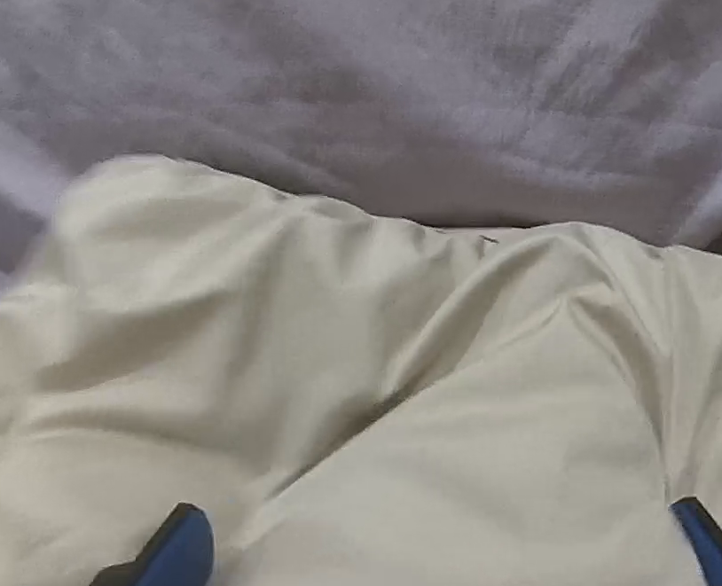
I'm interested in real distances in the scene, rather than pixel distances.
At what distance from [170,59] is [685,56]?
0.194 meters

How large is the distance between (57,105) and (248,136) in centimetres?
9.7

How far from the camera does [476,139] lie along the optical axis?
18.4 centimetres

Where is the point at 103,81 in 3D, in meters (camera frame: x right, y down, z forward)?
(-0.109, -0.090, 0.197)

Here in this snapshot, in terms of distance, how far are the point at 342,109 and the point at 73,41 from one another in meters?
0.127

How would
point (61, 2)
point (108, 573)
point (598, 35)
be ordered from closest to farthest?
point (108, 573) < point (598, 35) < point (61, 2)

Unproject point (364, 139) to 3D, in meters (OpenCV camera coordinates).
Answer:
(0.000, -0.055, 0.189)

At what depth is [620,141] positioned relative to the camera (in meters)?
0.176

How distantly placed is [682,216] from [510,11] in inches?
4.02

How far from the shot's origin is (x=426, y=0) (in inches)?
6.77

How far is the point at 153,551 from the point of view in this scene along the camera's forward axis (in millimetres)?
87

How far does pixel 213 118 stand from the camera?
19.5 centimetres

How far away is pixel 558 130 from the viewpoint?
179 mm

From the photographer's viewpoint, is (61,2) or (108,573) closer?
(108,573)

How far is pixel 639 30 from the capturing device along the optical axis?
162 millimetres

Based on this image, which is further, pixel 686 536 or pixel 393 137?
pixel 393 137

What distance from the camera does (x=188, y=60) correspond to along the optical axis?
18.9cm

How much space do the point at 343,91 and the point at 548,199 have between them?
3.26 inches

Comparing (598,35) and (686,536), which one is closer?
(686,536)

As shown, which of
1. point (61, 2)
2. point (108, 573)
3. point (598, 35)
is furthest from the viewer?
point (61, 2)

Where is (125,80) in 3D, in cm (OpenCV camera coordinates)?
(-9.7, -8.8, 19.5)

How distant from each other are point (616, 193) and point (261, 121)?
0.436ft

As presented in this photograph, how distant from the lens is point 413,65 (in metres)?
0.179
